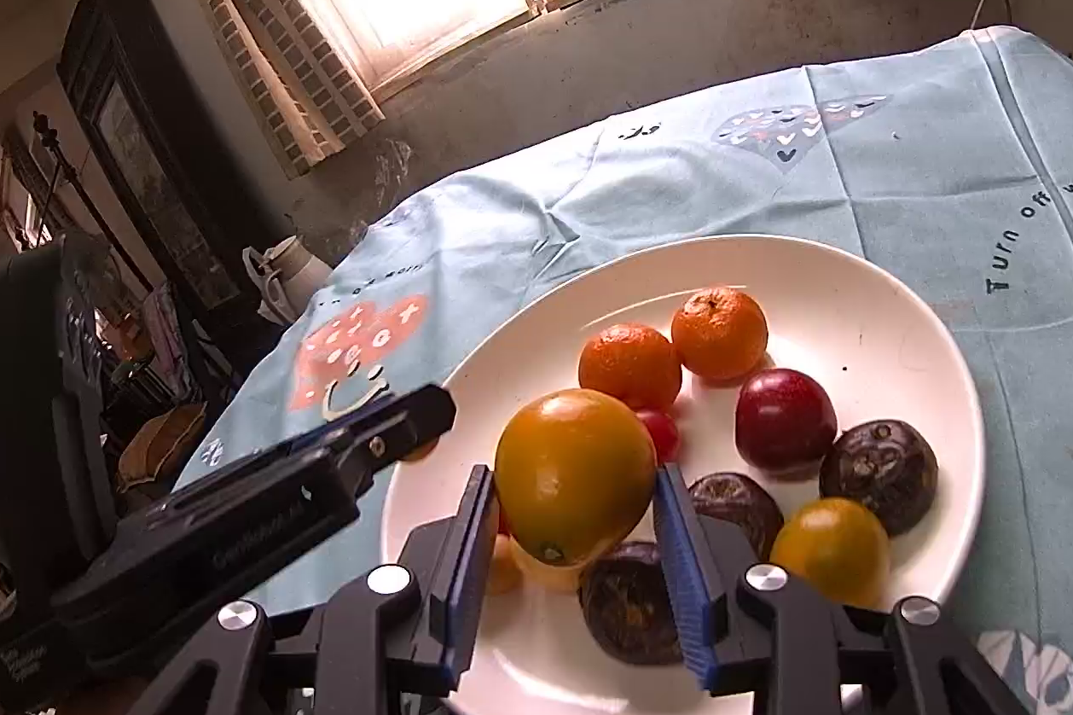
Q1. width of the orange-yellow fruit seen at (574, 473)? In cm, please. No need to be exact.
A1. About 4 centimeters.

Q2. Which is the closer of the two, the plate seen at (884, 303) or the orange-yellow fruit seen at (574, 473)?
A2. The orange-yellow fruit.

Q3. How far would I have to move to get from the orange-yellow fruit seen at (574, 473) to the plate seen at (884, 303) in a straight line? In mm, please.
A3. About 172 millimeters.

